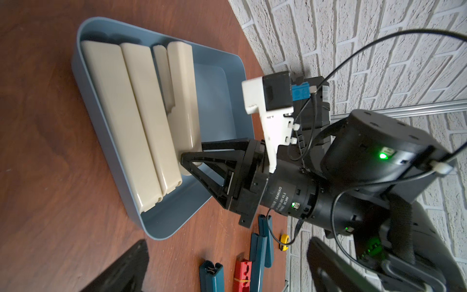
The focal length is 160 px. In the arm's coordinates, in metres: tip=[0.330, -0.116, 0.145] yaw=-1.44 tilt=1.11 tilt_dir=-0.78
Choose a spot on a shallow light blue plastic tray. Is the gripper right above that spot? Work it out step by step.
Shallow light blue plastic tray: pixel (226, 123)
Where the gripper would land: (134, 216)
Gap right in the image ≈ 0.194 m
Gap up in the image ≈ 0.130 m
Image right, in the arm's axes = (cos(yaw), sin(yaw)) = (cos(-1.44), sin(-1.44)) = (0.130, -0.991)
Image up, in the arm's axes = (-sin(yaw), cos(yaw)) = (0.991, 0.130)
Move = gap right · image right + gap up · image up = 0.194 · (0.130, -0.991) + 0.130 · (0.991, 0.130) = (0.154, -0.175) m
Goal = tip + move = (0.330, -0.116) + (0.154, -0.175) = (0.484, -0.291) m
Distance to move = √(0.154² + (-0.175)²) = 0.233 m
Lined up (within 0.02 m)? 0.233 ≥ 0.02, so no
